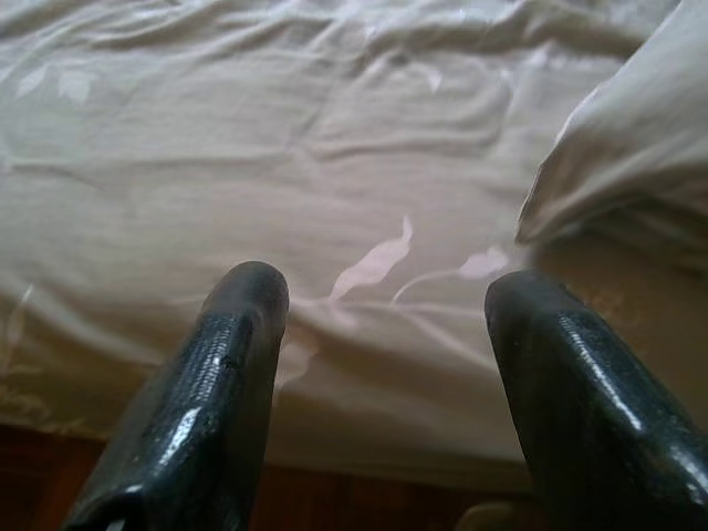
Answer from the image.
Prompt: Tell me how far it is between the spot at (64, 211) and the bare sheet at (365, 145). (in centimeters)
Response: 22.0

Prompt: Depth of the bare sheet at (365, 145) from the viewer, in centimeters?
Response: 32.6

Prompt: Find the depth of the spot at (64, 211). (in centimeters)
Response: 31.5

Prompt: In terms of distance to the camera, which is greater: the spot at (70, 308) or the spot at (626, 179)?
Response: spot at (70, 308)

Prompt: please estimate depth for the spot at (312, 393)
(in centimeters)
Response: 26.9

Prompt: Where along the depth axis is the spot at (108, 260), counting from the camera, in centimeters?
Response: 29.5

